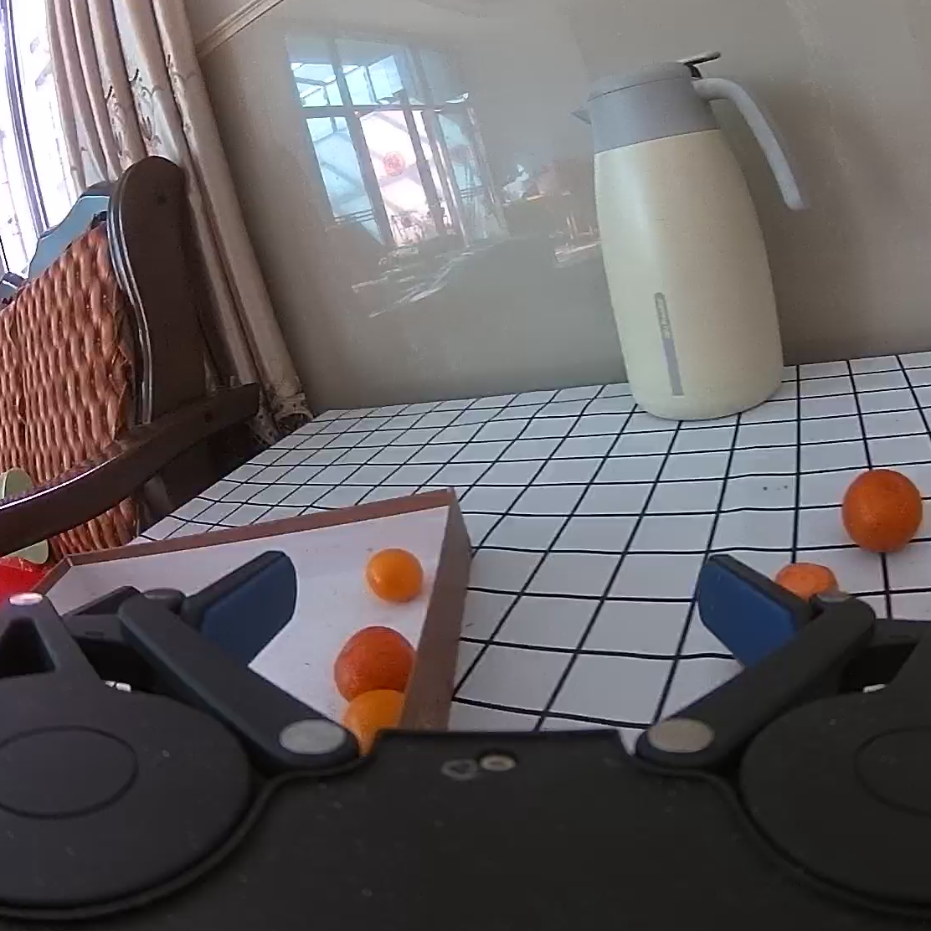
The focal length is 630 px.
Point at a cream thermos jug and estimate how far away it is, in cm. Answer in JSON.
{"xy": [683, 249], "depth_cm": 42.7}
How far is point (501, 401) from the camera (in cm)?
64.4
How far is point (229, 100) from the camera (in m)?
0.72
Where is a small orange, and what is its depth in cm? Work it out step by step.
Position in the image: (395, 577)
Opposite edges: (394, 547), (394, 601)
Size in pixels = 601 - 547 = 54 px
True size: about 3.0 cm
Distance = focal length * true size / size in pixels = 630 * 3.0 / 54 = 35.0 cm
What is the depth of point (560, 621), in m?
0.30
